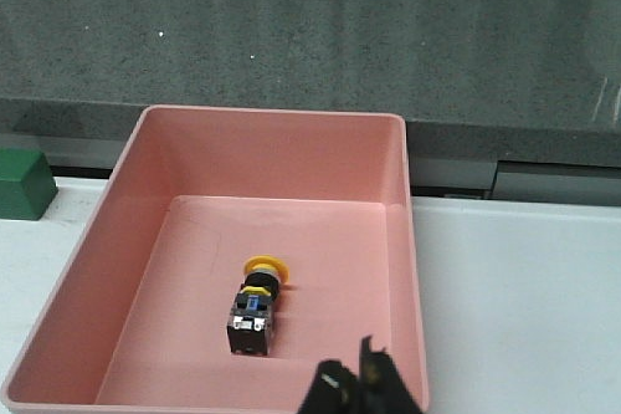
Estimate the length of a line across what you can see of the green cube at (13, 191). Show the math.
Physical span ~ 6.5 cm
Edges: (12, 217), (15, 149)
Span in the image = sqrt((15 - 12)**2 + (217 - 149)**2) = 68 px
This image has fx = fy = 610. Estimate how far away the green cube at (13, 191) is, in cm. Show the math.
Distance = focal length * physical span / span in the image = 610 * 6.5 / 68 = 58.3 cm
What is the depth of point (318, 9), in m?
0.757
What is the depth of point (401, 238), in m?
0.487
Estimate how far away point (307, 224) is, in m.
0.599
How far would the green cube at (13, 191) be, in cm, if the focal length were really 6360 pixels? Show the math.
Distance = focal length * physical span / span in the image = 6360 * 6.5 / 68 = 607.9 cm
